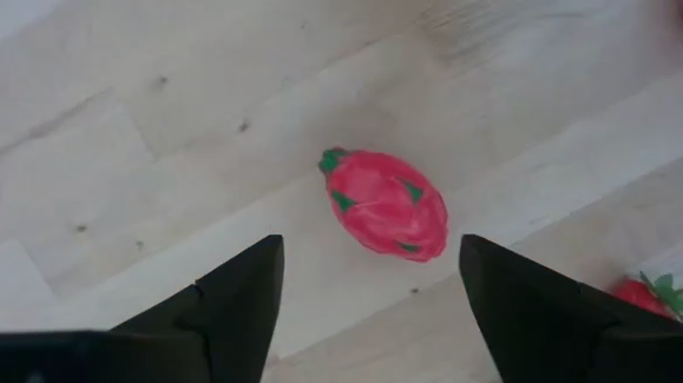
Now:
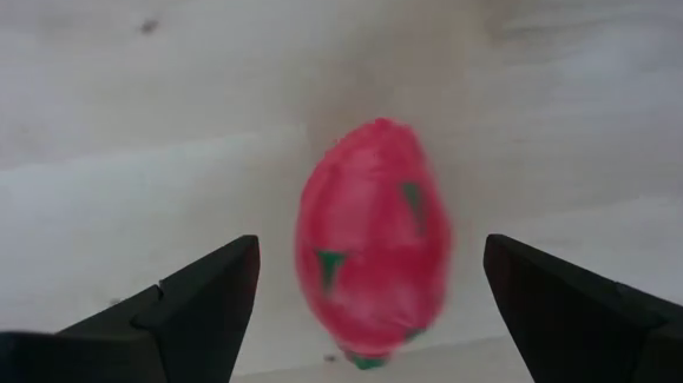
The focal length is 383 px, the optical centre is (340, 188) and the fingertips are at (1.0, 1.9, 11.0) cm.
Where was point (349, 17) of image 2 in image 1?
[357, 81]
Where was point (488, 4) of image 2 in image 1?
[435, 44]
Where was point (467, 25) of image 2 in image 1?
[426, 61]
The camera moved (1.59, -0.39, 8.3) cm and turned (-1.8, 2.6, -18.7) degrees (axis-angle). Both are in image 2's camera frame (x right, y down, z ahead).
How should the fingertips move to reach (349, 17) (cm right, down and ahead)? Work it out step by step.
Match in image 1: (357, 81)
Lens distortion: small
Without the rotation = (357, 81) rotated by (1.8, -2.6, 18.7) degrees = (376, 77)
Disparity in y = 77 - 17 = 60 px
Pixels from centre = 77 - 188 = -111 px
Depth = (focal length × move down - pixels from centre × move ahead) / disparity = (383 × (-0.39) - (-111) × 8.3) / 60 = (-149.37 - (-921.3)) / 60 = 771.93 / 60 = 12.9 cm
Right of the camera = (x - centre x) × depth / focal length = (349 - 340) × 12.9 / 383 = 0.3 cm
Down from the camera = (y - centre y) × depth / focal length = (17 - 188) × 12.9 / 383 = -5.8 cm
Offset = (right, down, depth) - fingertips = (0.3, -5.8, 12.9) - (1.0, 1.9, 11.0) = (-0.7, -7.7, 1.9) cm
Between the fingers? no
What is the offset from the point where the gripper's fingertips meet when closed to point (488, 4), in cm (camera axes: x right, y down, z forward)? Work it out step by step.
Match in image 1: (435, 44)
Lens distortion: small
Without the rotation = (435, 44) rotated by (1.8, -2.6, 18.7) degrees = (461, 68)
Disparity in y = 68 - 4 = 64 px
Pixels from centre = 68 - 188 = -120 px
Depth = (focal length × move down - pixels from centre × move ahead) / disparity = (383 × (-0.39) - (-120) × 8.3) / 64 = (-149.37 - (-996)) / 64 = 846.63 / 64 = 13.2 cm
Right of the camera = (x - centre x) × depth / focal length = (488 - 340) × 13.2 / 383 = 5.1 cm
Down from the camera = (y - centre y) × depth / focal length = (4 - 188) × 13.2 / 383 = -6.3 cm
Offset = (right, down, depth) - fingertips = (5.1, -6.3, 13.2) - (1.0, 1.9, 11.0) = (4.1, -8.2, 2.2) cm
Between the fingers? no
